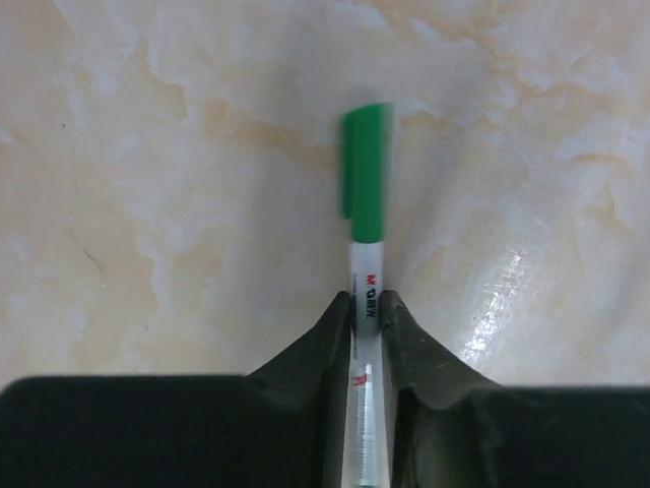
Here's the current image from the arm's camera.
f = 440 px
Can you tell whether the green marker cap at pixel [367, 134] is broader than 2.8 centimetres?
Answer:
no
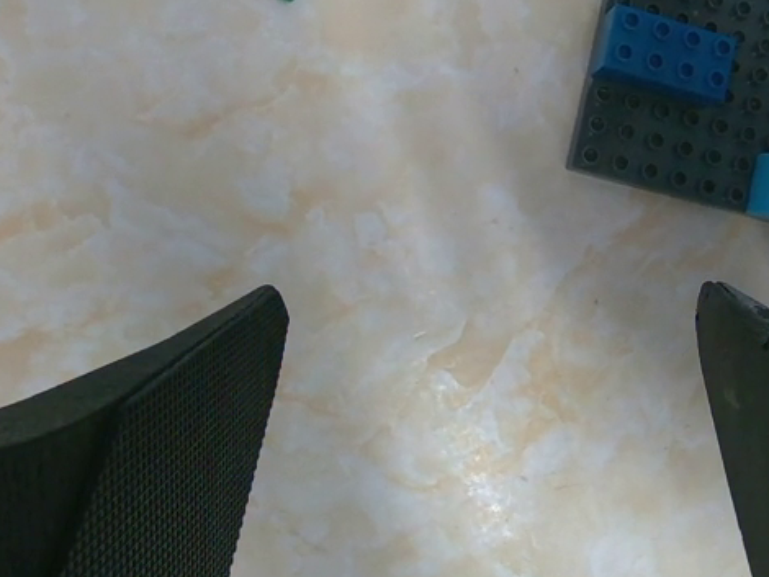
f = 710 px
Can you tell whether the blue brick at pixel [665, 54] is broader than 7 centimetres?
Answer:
no
